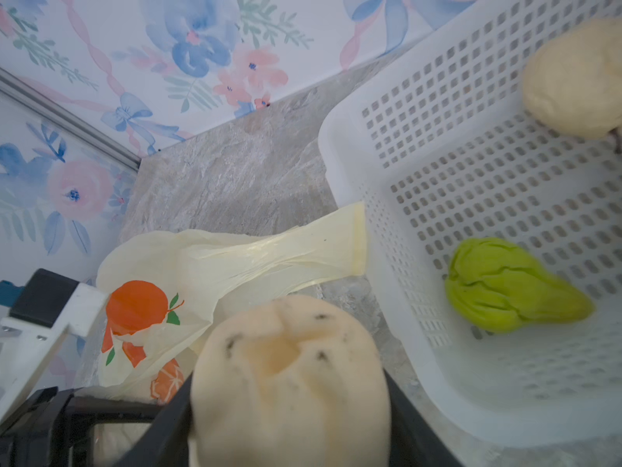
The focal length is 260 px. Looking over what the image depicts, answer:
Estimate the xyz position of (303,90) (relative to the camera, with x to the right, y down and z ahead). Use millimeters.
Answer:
(-17, -241, 471)

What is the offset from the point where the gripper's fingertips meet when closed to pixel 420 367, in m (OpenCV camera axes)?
(0.073, 0.027, 0.071)

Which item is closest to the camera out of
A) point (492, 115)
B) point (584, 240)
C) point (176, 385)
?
point (176, 385)

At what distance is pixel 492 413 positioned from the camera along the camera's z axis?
5.75 inches

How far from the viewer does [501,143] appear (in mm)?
288

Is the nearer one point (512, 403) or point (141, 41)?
point (512, 403)

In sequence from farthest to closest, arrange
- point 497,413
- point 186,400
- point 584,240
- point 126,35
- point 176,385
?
point 126,35
point 584,240
point 176,385
point 497,413
point 186,400

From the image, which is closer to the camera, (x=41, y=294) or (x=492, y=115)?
(x=41, y=294)

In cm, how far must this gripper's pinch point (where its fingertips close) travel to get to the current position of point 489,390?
13.8

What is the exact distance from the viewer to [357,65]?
434 millimetres

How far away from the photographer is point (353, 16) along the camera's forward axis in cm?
38.3

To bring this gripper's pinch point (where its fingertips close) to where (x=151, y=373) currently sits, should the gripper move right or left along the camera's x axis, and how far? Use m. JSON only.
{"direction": "left", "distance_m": 0.120}

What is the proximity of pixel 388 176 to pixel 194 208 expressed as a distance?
35.6cm

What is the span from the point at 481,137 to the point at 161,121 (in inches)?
23.68

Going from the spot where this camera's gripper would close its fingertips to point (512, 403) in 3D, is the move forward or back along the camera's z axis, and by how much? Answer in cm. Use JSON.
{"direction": "forward", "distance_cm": 5.3}

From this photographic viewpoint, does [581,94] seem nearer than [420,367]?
No

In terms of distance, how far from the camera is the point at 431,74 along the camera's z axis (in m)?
0.26

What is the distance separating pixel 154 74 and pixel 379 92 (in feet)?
1.44

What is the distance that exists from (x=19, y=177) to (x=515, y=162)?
32.04 inches

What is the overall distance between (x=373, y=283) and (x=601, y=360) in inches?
5.02

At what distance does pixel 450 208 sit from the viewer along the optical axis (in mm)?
286

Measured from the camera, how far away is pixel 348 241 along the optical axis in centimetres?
19.1

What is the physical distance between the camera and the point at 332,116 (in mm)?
267

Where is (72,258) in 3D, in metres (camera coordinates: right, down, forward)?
(-0.534, 0.053, 0.549)

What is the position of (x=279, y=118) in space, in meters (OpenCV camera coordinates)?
(-0.059, -0.193, 0.466)

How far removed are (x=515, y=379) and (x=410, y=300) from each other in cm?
7.3

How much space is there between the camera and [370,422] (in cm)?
6.7
